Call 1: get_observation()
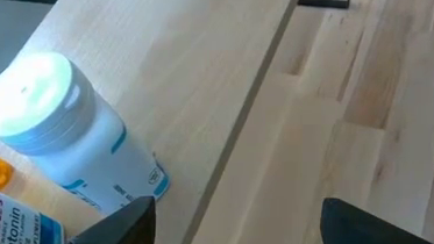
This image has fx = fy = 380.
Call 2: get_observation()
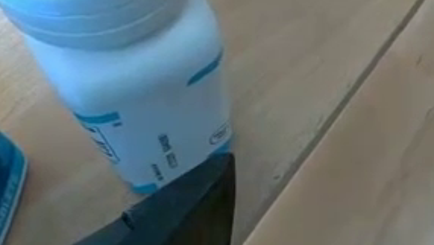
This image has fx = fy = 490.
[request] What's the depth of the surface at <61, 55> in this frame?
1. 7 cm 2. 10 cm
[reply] 2
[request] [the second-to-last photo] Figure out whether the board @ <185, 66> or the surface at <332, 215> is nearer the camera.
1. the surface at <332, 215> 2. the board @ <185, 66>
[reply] 1
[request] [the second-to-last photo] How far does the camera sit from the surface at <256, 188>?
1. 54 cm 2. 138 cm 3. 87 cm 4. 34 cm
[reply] 4
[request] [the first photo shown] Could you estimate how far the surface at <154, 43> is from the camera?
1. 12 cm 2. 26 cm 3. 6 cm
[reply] 2
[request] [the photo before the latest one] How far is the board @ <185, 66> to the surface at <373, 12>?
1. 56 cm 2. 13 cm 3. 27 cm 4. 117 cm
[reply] 3
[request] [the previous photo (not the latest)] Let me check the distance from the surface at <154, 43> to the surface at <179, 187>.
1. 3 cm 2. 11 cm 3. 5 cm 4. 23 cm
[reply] 2
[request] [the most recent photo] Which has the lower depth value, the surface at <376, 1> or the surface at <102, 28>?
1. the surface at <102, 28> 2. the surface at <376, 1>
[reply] 1
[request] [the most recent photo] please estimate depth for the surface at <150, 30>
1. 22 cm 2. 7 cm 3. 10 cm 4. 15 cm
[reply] 3
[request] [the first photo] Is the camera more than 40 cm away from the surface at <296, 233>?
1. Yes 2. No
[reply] 2
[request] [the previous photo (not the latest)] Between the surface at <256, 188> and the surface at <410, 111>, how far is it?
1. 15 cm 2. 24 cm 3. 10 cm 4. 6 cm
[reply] 1
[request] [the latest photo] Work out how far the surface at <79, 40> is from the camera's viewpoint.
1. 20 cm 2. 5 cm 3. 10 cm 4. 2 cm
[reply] 3
